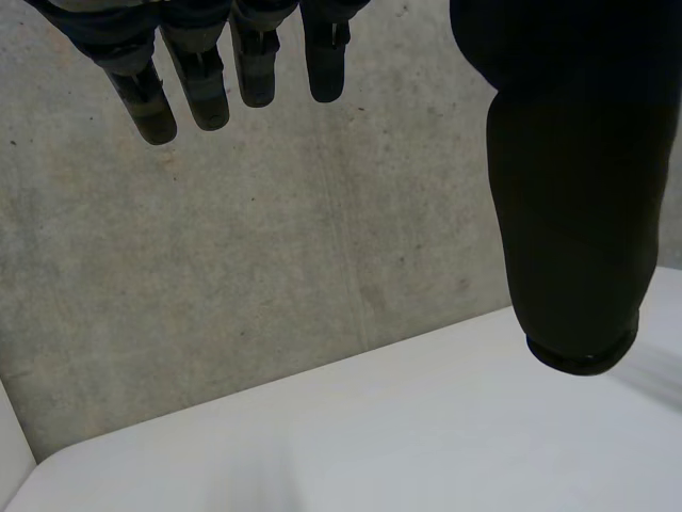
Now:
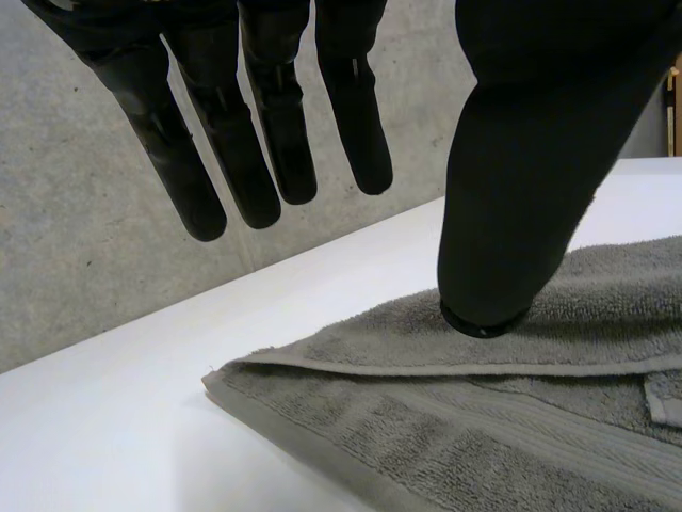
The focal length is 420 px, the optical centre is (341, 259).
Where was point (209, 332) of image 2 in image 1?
[335, 411]
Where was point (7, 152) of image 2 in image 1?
[200, 246]
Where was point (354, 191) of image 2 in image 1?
[465, 285]
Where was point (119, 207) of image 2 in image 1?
[270, 291]
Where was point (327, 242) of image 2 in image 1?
[435, 329]
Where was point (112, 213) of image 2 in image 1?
[264, 295]
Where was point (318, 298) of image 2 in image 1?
[429, 395]
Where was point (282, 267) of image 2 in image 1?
[395, 351]
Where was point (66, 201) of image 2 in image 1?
[233, 284]
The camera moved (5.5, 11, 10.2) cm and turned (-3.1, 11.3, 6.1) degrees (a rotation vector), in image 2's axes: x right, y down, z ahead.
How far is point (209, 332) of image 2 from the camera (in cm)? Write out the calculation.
Same point in image 1: (335, 411)
Lens distortion: small
Without the rotation = (335, 411) rotated by (3.1, -11.3, -6.1) degrees = (267, 393)
Disparity in y = 393 - 332 = 61 px
Pixels from centre = 393 - 259 = 134 px
Depth = (focal length * move down - pixels from centre * move ahead) / disparity = (420 * 11 - 134 * 10.2) / 61 = (4620 - 1366.8) / 61 = 3253.2 / 61 = 53.3 cm
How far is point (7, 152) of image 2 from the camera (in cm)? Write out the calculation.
Same point in image 1: (200, 246)
Lens distortion: small
Without the rotation = (200, 246) rotated by (3.1, -11.3, -6.1) degrees = (98, 242)
Disparity in x = 98 - 7 = 91 px
Pixels from centre = 98 - 341 = -243 px
Depth = (focal length * move right - pixels from centre * move ahead) / disparity = (420 * 5.5 - (-243) * 10.2) / 91 = (2310 - (-2478.6)) / 91 = 4788.6 / 91 = 52.6 cm
